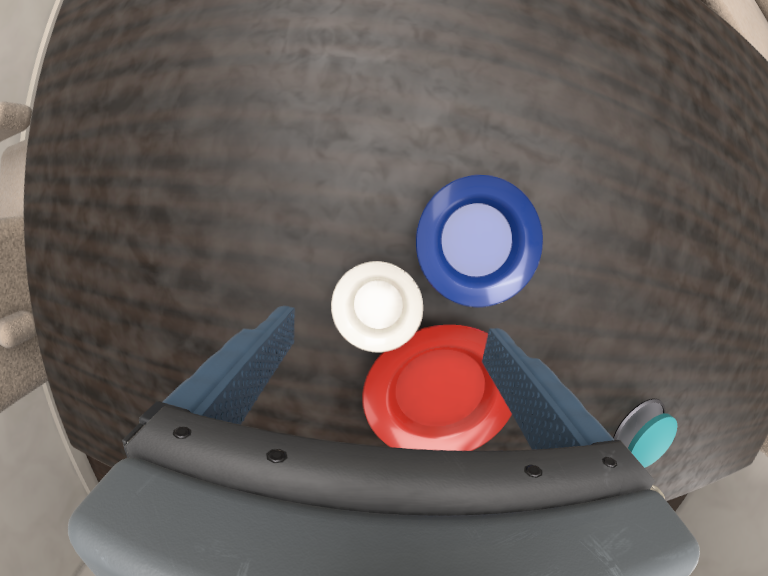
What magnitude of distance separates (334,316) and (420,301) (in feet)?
0.314

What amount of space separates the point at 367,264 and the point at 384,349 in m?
0.095

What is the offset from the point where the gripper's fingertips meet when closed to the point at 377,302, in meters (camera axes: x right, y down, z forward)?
(-0.012, -0.014, 0.176)

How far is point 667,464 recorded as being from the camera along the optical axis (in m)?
0.473

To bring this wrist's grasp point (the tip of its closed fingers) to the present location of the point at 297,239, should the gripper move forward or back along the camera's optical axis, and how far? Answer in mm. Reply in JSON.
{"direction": "forward", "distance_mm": 168}

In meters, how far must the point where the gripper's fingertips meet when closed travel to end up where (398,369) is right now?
0.197

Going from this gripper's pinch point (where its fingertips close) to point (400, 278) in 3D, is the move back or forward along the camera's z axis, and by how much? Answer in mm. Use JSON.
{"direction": "forward", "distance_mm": 154}

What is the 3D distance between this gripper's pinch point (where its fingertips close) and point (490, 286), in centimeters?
19.8

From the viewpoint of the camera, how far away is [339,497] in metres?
0.056

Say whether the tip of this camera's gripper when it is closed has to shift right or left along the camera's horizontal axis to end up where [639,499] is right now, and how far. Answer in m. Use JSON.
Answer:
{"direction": "right", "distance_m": 0.054}

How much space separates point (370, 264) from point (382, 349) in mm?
95

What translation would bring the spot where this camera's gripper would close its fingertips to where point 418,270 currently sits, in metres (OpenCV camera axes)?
(0.035, -0.050, 0.175)

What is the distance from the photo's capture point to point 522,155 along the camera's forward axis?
1.140ft

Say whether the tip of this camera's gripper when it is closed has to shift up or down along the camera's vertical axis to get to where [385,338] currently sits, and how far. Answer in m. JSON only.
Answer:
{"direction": "down", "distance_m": 0.026}

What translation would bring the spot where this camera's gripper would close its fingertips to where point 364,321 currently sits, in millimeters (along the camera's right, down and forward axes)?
(-27, 9, 180)

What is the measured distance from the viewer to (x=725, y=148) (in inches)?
12.70

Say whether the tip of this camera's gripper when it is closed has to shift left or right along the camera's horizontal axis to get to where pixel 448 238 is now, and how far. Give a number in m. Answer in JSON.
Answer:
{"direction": "right", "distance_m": 0.067}

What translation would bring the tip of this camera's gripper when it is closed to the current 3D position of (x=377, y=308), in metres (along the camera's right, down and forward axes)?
(-0.012, -0.007, 0.177)

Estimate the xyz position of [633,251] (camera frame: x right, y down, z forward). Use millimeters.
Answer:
(340, -50, 371)

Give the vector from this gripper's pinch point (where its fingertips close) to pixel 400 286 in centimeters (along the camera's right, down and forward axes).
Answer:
(1.3, -3.2, 15.9)
